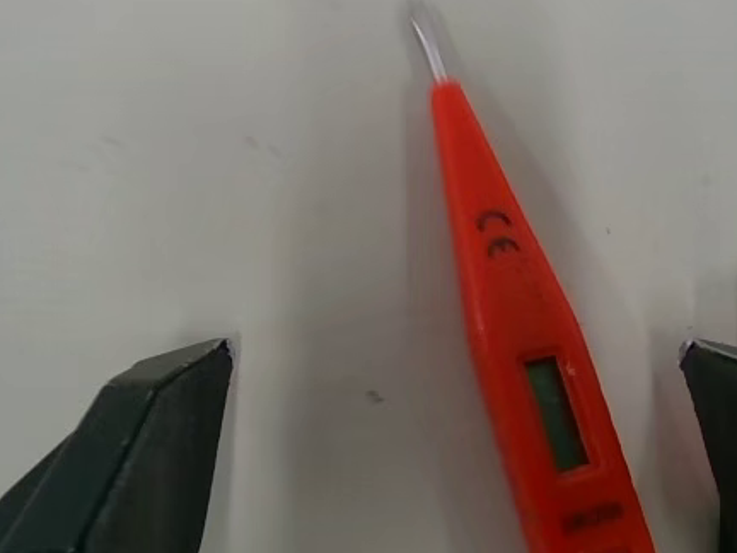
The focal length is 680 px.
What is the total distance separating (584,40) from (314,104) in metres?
0.048

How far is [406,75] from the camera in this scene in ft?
0.379

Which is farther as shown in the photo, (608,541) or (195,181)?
(195,181)

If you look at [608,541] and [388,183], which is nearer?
[608,541]

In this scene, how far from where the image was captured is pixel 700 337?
0.104 m

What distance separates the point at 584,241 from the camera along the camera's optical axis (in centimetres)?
10.8

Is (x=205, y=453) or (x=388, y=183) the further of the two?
(x=388, y=183)

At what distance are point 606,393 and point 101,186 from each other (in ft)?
0.278

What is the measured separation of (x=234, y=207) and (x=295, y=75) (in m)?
0.025

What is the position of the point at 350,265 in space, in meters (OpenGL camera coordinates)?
(-0.003, 0.002, -0.107)

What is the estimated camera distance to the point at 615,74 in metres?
0.117

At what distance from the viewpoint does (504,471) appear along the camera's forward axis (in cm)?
9.7

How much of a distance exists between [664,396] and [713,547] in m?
0.023

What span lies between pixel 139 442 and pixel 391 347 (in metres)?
0.044

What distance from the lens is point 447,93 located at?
0.111 m

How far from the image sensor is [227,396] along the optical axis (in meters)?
0.101

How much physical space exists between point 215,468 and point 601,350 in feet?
0.200

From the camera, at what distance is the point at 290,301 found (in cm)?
10.5

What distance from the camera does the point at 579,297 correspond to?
0.105 meters

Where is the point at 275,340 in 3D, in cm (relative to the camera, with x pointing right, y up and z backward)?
(-1.4, -1.0, -10.4)

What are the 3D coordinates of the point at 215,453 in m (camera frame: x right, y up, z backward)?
(-0.022, -0.026, -0.097)
